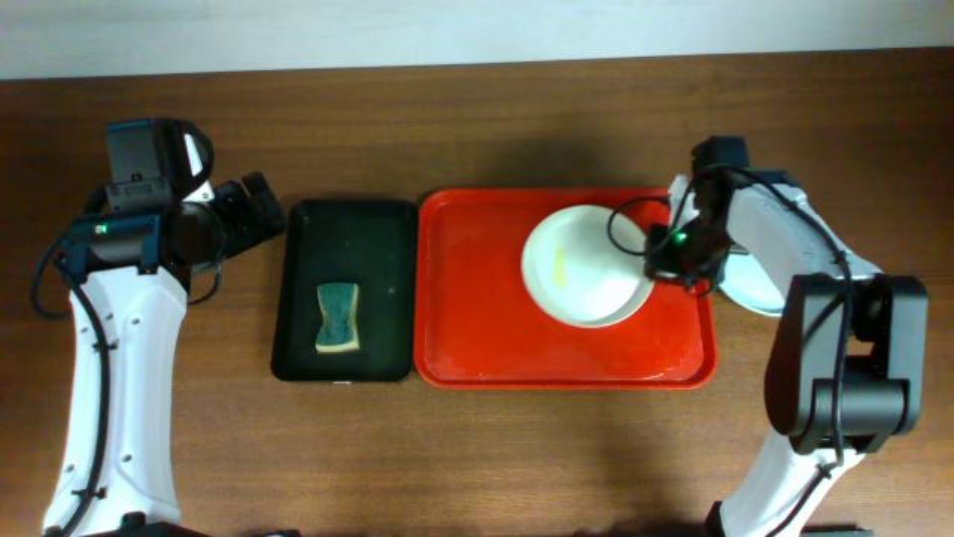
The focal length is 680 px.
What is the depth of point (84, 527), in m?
0.393
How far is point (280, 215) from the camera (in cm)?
69.1
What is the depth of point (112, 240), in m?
0.486
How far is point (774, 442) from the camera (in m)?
0.582
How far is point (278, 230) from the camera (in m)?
0.692
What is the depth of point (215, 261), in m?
0.674
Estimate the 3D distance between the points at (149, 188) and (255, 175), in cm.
15.6
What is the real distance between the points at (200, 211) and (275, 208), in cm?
8.8
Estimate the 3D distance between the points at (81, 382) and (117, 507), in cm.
8.9
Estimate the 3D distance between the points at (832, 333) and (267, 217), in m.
0.520
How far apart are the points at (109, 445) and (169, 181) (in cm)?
21.9
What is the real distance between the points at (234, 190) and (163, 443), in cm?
29.0
